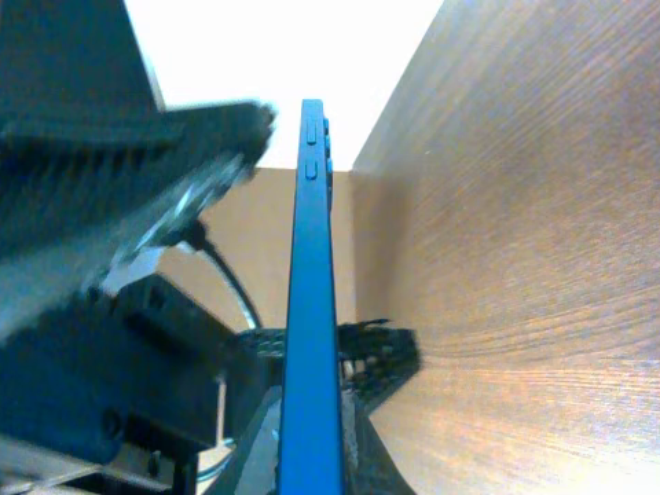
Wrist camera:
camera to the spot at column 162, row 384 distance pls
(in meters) Approximately 0.151 m
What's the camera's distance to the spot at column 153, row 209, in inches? Approximately 2.9 in
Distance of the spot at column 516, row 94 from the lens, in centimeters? Approximately 38.5 cm
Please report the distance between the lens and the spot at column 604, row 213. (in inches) Approximately 11.3 in
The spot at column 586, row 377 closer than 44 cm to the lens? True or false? True
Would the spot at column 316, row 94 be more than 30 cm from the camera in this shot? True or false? True
